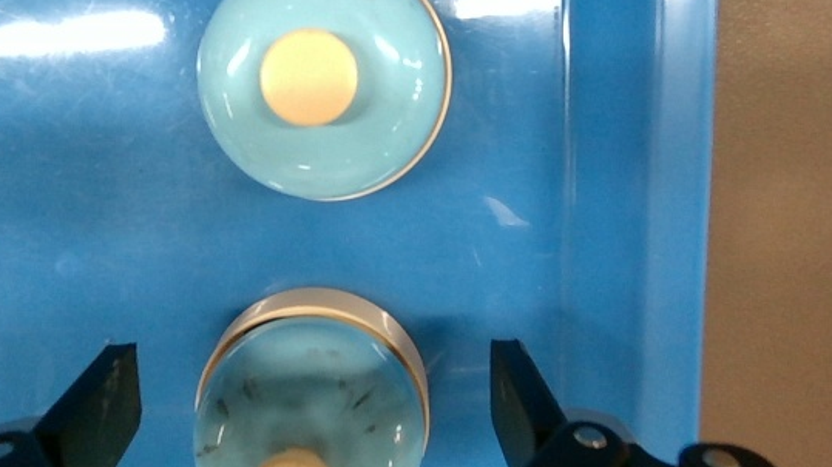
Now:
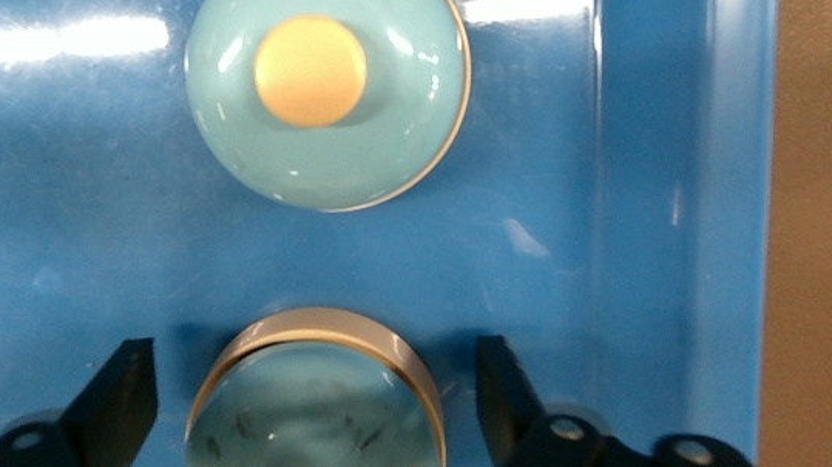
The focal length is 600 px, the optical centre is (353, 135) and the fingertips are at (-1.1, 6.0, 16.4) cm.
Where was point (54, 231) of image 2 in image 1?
[75, 220]
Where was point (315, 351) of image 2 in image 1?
[312, 325]
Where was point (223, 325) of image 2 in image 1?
[229, 303]
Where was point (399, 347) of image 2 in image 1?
[388, 322]
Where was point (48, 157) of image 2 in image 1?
[70, 152]
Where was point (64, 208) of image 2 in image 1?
[84, 199]
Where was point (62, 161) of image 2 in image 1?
[82, 155]
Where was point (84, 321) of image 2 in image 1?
[102, 301]
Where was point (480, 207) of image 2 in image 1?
[462, 196]
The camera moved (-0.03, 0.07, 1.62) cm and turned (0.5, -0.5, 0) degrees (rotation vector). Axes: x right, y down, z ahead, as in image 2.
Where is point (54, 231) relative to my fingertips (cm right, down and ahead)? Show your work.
In image 1: (75, 220)
Lens distortion: small
Without the rotation = (75, 220) rotated by (-0.5, 0.5, 0) degrees = (81, 225)
Disparity in x = 81 - 54 = 27 px
Pixels from centre = 81 - 353 = -272 px
Depth = (focal length * move right - pixels from centre * move ahead) / disparity = (600 * (-0.03) - (-272) * 1.62) / 27 = (-18 - (-440.64)) / 27 = 422.64 / 27 = 15.7 cm
Right of the camera = (x - centre x) * depth / focal length = (54 - 353) * 15.7 / 600 = -7.8 cm
Down from the camera = (y - centre y) * depth / focal length = (231 - 135) * 15.7 / 600 = 2.5 cm
Offset = (right, down, depth) - fingertips = (-7.8, 2.5, 15.7) - (-1.1, 6.0, 16.4) = (-6.7, -3.5, -0.7) cm
Is that point where the fingertips would close? no
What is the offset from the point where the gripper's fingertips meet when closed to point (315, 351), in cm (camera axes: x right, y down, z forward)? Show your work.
In image 1: (312, 325)
Lens distortion: small
Without the rotation = (312, 325) rotated by (-0.5, 0.5, 0) degrees = (317, 331)
Disparity in y = 331 - 351 = -20 px
Pixels from centre = 331 - 135 = 196 px
Depth = (focal length * move down - pixels from centre * move ahead) / disparity = (600 * 0.07 - 196 * 1.62) / (-20) = (42 - 317.52) / (-20) = -275.52 / (-20) = 13.8 cm
Right of the camera = (x - centre x) * depth / focal length = (315 - 353) * 13.8 / 600 = -0.9 cm
Down from the camera = (y - centre y) * depth / focal length = (351 - 135) * 13.8 / 600 = 5.0 cm
Offset = (right, down, depth) - fingertips = (-0.9, 5.0, 13.8) - (-1.1, 6.0, 16.4) = (0.2, -1.0, -2.6) cm
Is that point where the fingertips would close? maybe
